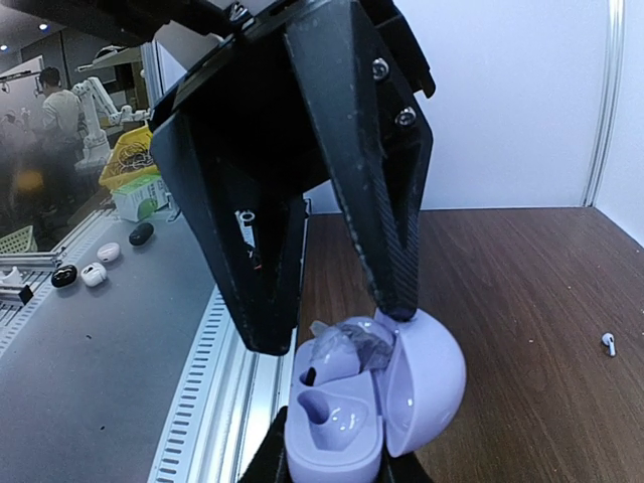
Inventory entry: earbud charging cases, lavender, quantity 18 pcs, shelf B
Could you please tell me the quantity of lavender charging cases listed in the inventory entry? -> The entry lists 18 pcs of lavender charging cases.
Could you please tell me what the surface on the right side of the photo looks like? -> Dark brown, wood-grained tabletop
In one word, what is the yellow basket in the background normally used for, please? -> Storage
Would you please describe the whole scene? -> A black robotic gripper reaches down over an open, glossy lavender case in the foreground. A brown wood-grained surface lies to the right and a grey one to the left, where several small black and white rounded objects sit. In the background there are white walls, a white robot arm, a yellow basket and a person standing.
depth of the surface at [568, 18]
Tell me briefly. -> 19.6 inches from the camera.
